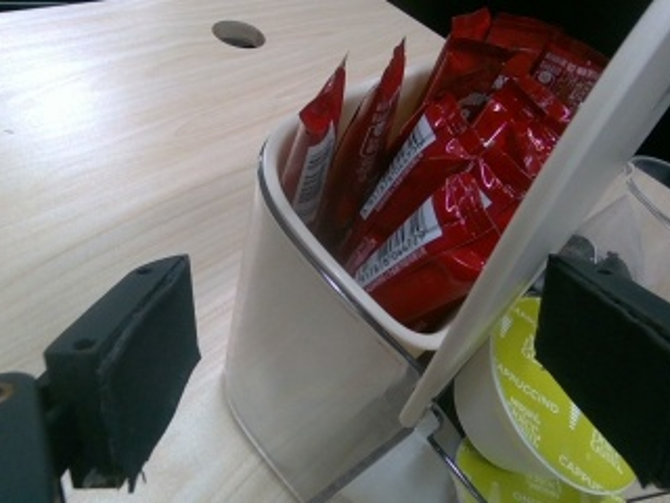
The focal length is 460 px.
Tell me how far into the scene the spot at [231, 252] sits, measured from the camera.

~26.4 centimeters

